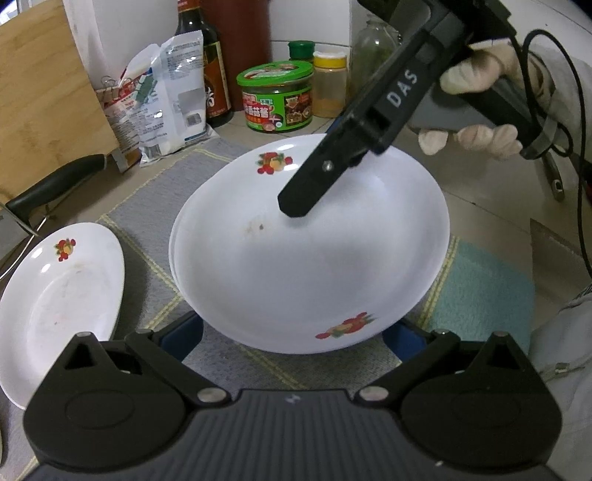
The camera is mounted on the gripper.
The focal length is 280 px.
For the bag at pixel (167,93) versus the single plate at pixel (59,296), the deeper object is the bag.
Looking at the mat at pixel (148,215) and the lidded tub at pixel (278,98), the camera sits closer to the mat.
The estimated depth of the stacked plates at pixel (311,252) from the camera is 0.187 m.
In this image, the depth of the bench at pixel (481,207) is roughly 0.246 m.
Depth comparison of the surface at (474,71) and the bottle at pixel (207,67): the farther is the bottle at pixel (207,67).
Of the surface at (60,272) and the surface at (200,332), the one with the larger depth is the surface at (60,272).
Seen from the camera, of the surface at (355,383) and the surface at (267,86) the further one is the surface at (267,86).
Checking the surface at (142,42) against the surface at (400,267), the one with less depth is the surface at (400,267).
